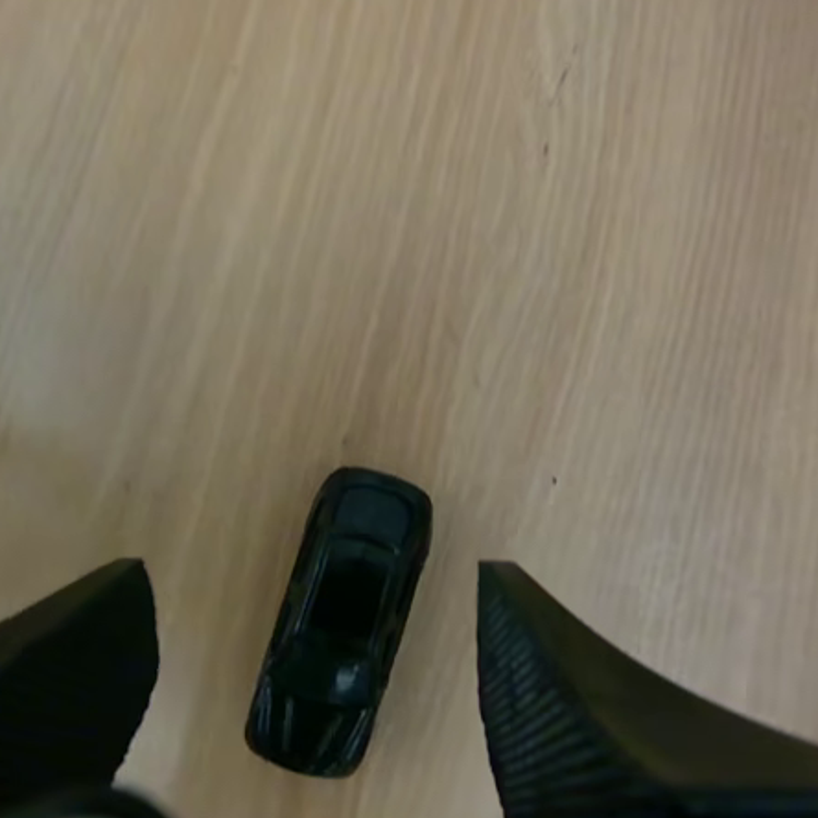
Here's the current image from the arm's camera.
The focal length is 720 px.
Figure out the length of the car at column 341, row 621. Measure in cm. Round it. 7 cm.
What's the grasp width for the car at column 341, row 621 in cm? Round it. 3 cm.
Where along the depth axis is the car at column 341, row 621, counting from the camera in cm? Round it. 15 cm.
